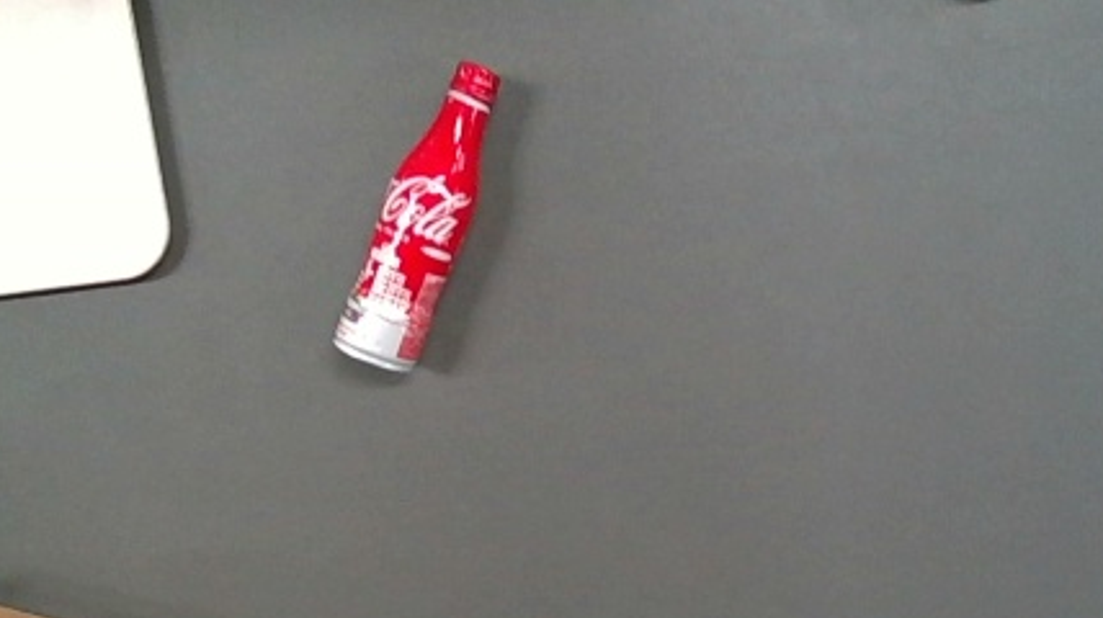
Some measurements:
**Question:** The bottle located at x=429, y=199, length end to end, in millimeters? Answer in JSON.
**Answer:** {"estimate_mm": 189}

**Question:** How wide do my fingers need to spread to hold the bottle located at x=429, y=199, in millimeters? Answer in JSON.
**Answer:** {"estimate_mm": 53}

